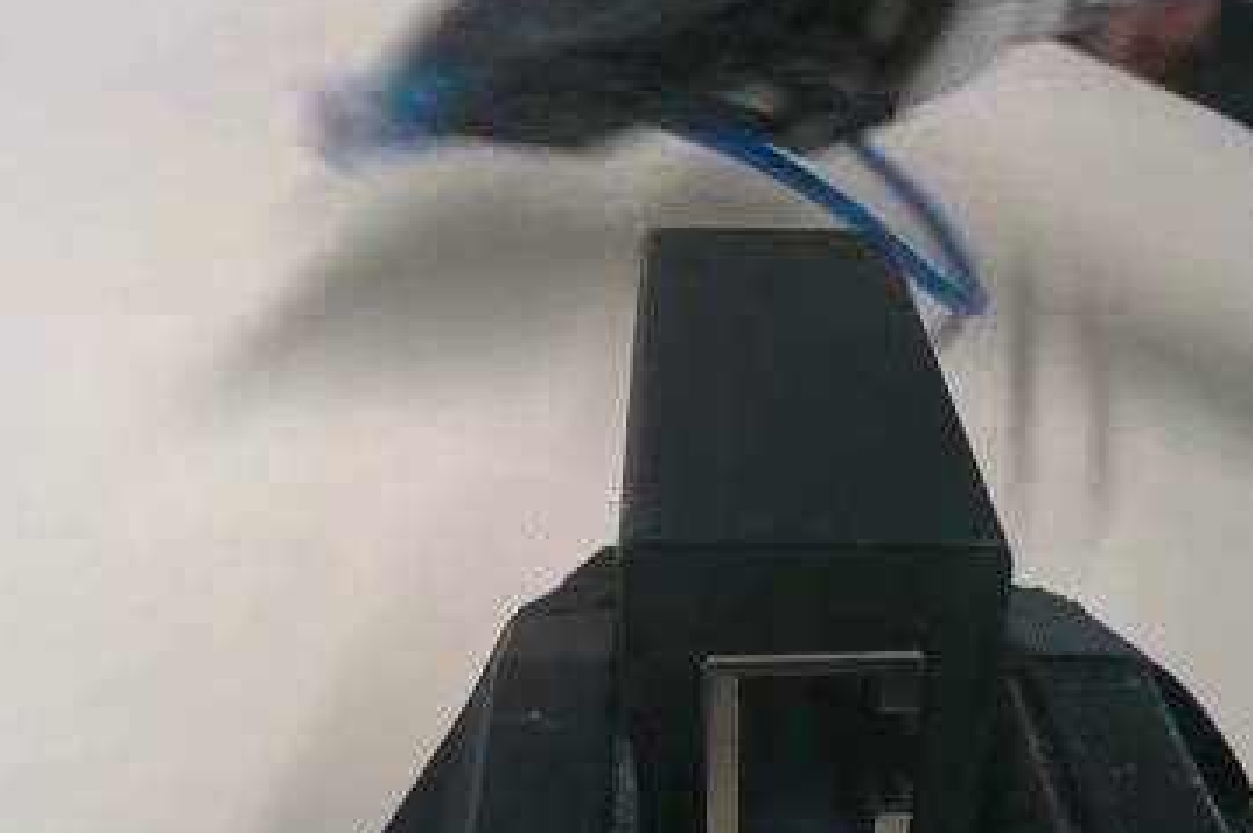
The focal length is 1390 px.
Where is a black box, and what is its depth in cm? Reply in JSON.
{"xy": [803, 698], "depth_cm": 7.3}
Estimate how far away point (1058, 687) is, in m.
0.077
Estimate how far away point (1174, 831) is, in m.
0.066
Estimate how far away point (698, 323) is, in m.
0.100
